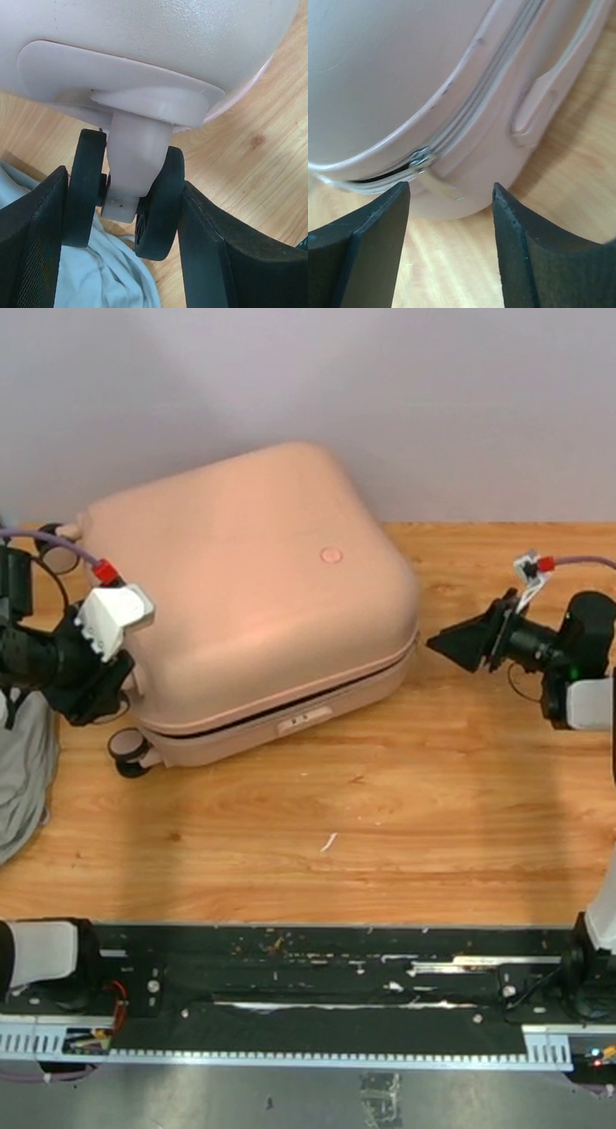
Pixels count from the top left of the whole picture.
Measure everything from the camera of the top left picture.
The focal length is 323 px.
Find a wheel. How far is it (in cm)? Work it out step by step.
Pixel: (160, 206)
Edges: (149, 258), (173, 147)
Apparent size = √((173 − 149)² + (258 − 147)²) = 114 px
Physical size ≈ 4.7 cm
Distance = focal length × physical size ÷ apparent size = 323 × 4.7 ÷ 114 = 13.3 cm
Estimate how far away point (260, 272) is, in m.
0.057
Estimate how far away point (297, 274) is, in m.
0.047
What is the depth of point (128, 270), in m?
0.372
